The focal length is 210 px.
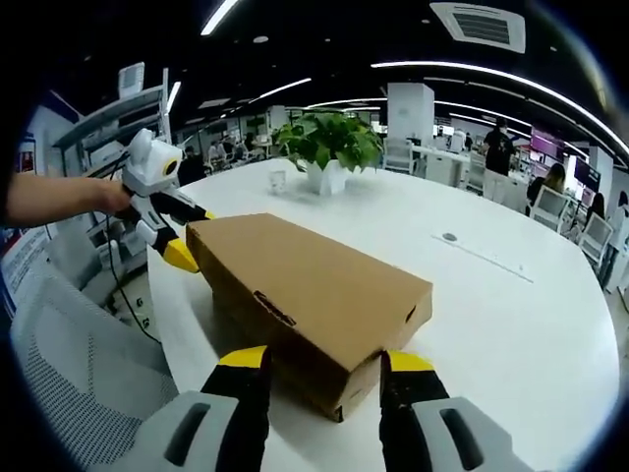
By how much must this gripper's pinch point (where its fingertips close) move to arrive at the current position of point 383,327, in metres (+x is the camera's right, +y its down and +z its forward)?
(0.022, -0.013, -0.020)

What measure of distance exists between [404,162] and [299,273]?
133.46 inches

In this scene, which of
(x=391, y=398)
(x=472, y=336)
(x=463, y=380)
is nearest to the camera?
(x=391, y=398)

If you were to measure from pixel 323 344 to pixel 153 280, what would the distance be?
0.462m

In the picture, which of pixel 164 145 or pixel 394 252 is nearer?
pixel 164 145

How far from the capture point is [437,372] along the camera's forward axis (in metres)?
0.191

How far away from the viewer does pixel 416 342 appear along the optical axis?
234 mm

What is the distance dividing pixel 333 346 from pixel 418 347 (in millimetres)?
192

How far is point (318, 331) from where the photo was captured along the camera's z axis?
0.330 feet

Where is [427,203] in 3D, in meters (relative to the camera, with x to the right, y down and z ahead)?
(0.365, -0.173, 0.652)

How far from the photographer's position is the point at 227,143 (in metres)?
4.997

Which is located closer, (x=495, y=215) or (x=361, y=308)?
(x=361, y=308)

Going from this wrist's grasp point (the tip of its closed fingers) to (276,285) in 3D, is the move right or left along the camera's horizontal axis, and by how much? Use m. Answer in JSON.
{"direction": "left", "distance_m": 0.041}

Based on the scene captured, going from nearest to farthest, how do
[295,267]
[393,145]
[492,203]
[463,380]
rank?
[295,267] → [463,380] → [492,203] → [393,145]

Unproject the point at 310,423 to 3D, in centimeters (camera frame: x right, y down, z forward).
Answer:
(-1.3, 17.3, 15.8)

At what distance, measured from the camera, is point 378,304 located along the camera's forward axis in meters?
0.122

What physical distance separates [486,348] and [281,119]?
23.285 feet

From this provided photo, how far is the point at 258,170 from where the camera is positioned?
1.284 metres

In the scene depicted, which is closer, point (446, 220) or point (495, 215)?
point (446, 220)

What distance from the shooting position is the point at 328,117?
535 millimetres

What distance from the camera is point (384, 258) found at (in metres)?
0.393

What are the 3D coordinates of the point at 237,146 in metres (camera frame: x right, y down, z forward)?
(-2.424, -3.016, 4.980)

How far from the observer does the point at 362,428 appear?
0.150 m

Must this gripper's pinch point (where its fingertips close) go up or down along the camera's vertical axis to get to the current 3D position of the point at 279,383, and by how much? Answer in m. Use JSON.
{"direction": "down", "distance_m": 0.092}

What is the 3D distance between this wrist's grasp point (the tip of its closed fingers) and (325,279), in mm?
40

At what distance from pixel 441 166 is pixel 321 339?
327.9 centimetres

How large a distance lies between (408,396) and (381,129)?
6.361 m
